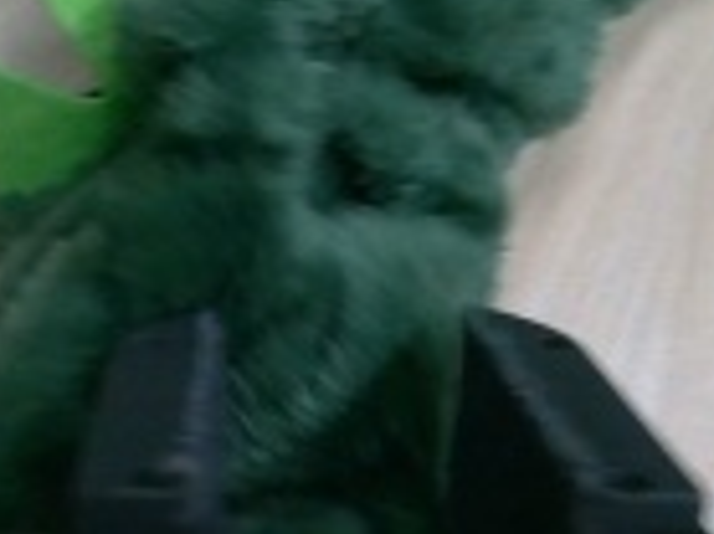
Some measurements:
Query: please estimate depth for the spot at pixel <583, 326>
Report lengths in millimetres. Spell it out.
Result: One hundred forty-nine millimetres
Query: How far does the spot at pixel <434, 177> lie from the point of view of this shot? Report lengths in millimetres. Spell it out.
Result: One hundred nine millimetres
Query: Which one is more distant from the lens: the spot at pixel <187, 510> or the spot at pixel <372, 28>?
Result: The spot at pixel <372, 28>
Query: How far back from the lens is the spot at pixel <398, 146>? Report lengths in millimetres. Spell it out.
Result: One hundred seven millimetres
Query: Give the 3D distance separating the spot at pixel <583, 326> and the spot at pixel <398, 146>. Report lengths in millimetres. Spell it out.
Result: Fifty-two millimetres
